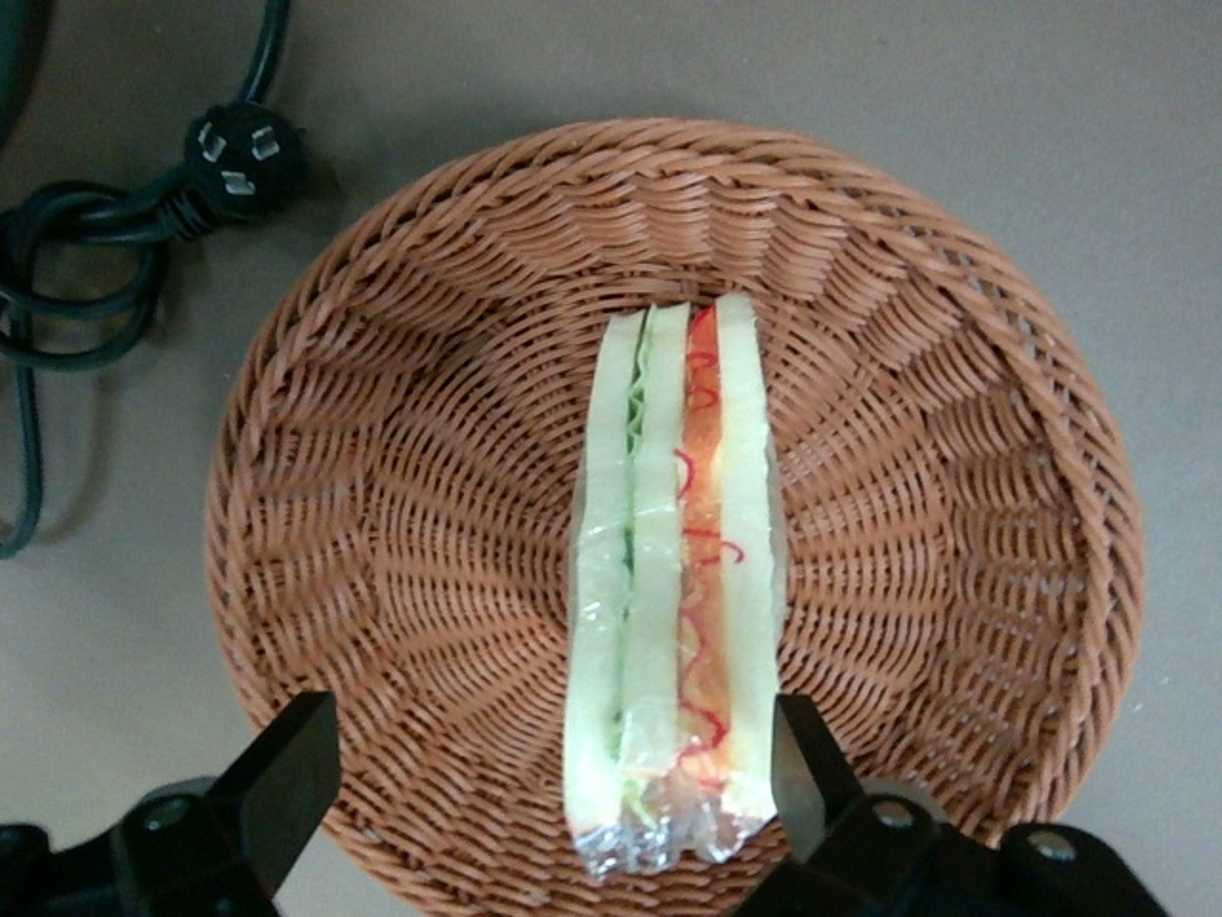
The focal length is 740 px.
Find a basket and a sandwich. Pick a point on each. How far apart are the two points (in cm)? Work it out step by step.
Basket: pixel (382, 440), depth ≈ 27.3 cm
Sandwich: pixel (673, 574), depth ≈ 18.6 cm
Difference across the image ≈ 10.7 cm
Depth difference = 27.3 − 18.6 = 8.7 cm
Distance = √(difference across the image² + depth difference²) = √(10.7² + 8.7²) = 13.8 cm
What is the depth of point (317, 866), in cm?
33.7
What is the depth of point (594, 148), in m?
0.20
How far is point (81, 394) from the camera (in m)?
0.29
